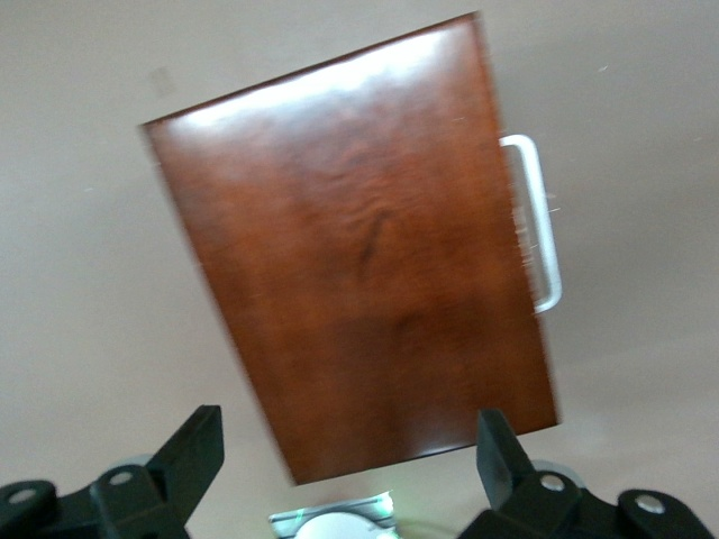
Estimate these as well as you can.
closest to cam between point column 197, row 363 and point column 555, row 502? Looking at point column 197, row 363 and point column 555, row 502, the camera sits closer to point column 555, row 502.
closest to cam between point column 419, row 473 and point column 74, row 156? Looking at point column 419, row 473 and point column 74, row 156, the camera sits closer to point column 74, row 156.
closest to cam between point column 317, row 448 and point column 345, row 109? Looking at point column 317, row 448 and point column 345, row 109, the camera sits closer to point column 345, row 109.
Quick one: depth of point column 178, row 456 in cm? The z-distance from the camera to point column 178, row 456 is 12.0 cm.
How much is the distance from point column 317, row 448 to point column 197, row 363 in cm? Point column 317, row 448 and point column 197, row 363 are 28.8 cm apart.
